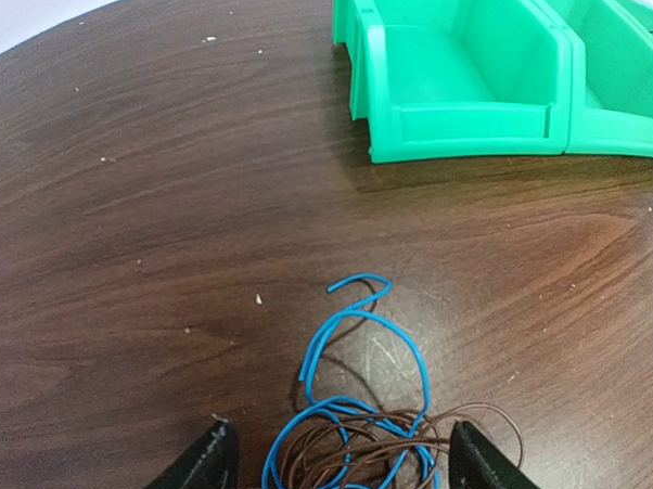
Operator: From where the camera is, is the point at (455, 409) the more distant one compared to the point at (194, 205)? (yes/no)
Robot: no
Operator: From where the camera is, is the point at (373, 144) the more distant one compared to the point at (115, 151)? (yes/no)
Robot: no
Operator: From where the camera is, is the point at (554, 363) the more distant one compared to the point at (231, 129)? (yes/no)
Robot: no
Operator: So is the point at (494, 188) further from the camera than 300 mm, would you say? (yes/no)
Robot: no
